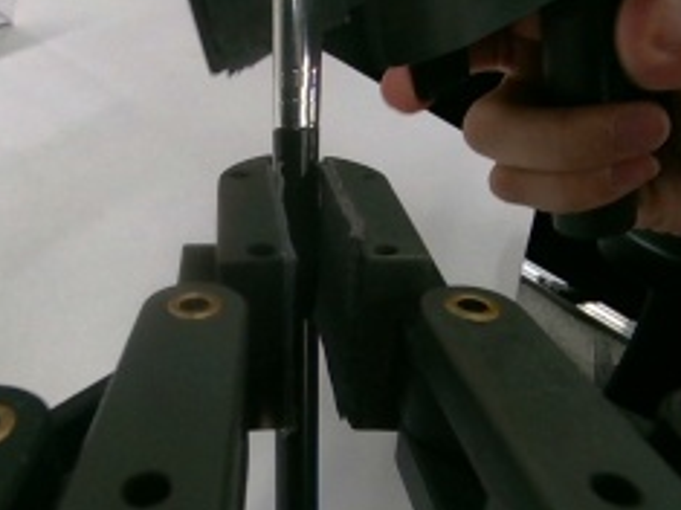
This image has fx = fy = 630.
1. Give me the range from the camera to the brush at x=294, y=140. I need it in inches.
4 in
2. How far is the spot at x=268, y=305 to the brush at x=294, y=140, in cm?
3 cm
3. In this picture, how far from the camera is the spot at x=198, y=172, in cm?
32 cm
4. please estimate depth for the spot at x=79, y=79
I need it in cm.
33 cm
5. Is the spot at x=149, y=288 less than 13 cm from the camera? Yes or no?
no
